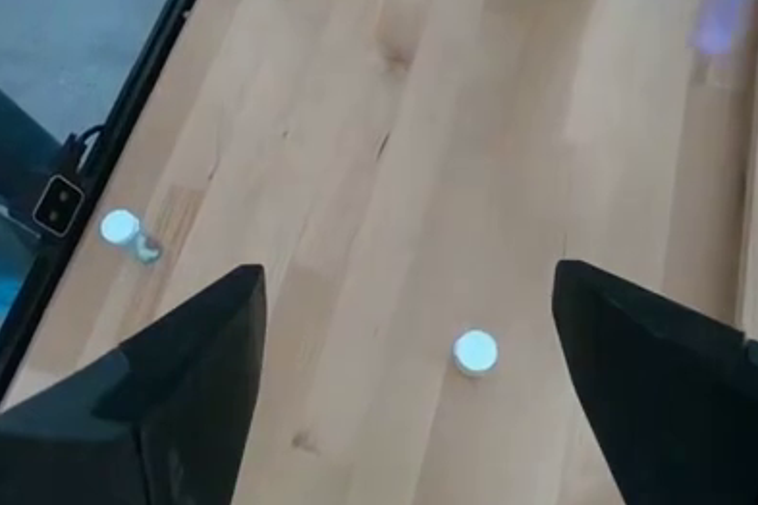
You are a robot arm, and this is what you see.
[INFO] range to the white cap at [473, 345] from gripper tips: 12.5in
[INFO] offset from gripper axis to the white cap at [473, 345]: right: 2.5in, down: 7.3in
